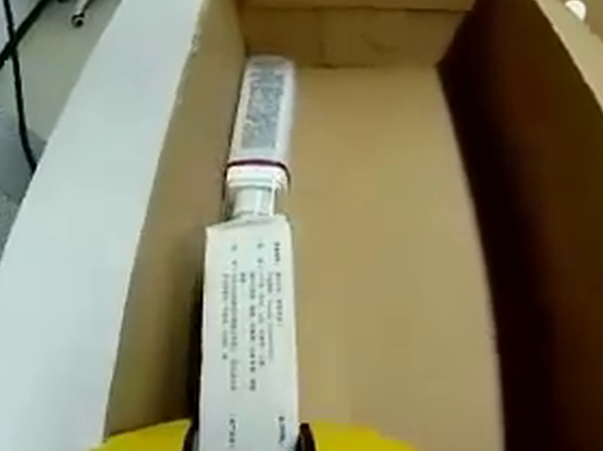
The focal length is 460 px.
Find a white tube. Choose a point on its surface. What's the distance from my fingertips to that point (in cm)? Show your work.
Where the fingertips would meet: pixel (285, 410), depth: about 12.8 cm
White tube: pixel (258, 158), depth: about 20.5 cm
Forward = object depth - fingertip depth = 20.5 - 12.8 = 7.7 cm
Right of the fingertips: about -0.7 cm
Down from the fingertips: about -8.6 cm
Distance = sqrt(forward^2 + right^2 + down^2) = sqrt(7.7^2 + (-0.7)^2 + (-8.6)^2) = 11.6 cm
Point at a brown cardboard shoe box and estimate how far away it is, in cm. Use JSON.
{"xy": [541, 292], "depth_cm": 16.2}
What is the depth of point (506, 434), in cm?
14.9
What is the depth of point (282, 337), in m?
0.124
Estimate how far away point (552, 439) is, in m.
0.133
